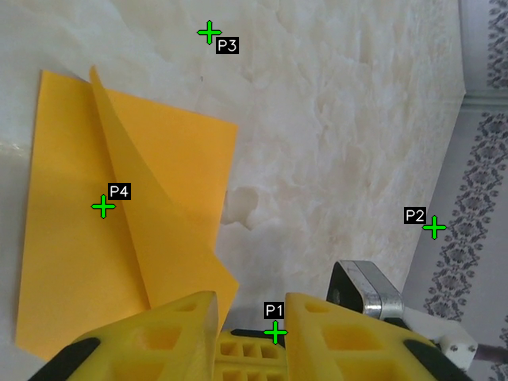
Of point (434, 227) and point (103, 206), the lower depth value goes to point (103, 206).
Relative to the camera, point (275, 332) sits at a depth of one hundred ninety-five millimetres.
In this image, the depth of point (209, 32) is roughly one hundred fifty-three millimetres.
